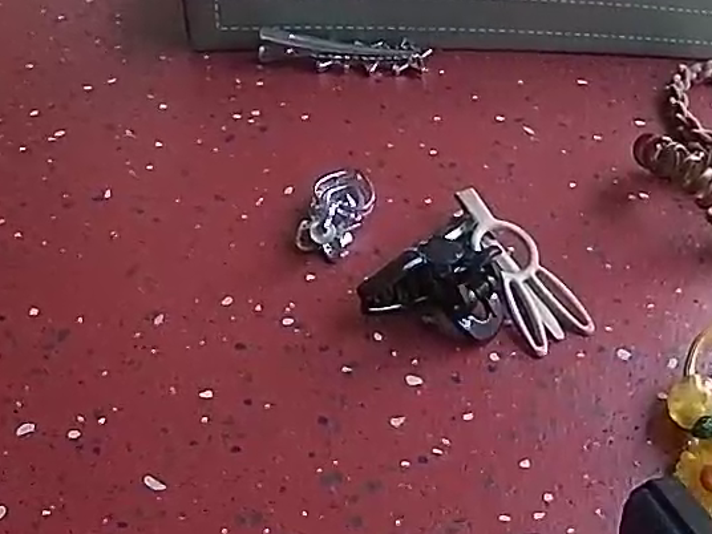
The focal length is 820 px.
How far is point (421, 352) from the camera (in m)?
0.203
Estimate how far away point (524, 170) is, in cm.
25.3
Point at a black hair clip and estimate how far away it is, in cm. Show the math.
Location: (444, 279)
Endpoints: (411, 250), (474, 342)
Span in pixels = √((474 - 411)² + (342 - 250)²) = 112 px
Actual span ≈ 2.8 cm
Depth = focal length · actual span / span in pixels = 820 · 2.8 / 112 = 20.5 cm
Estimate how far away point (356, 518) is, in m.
0.171
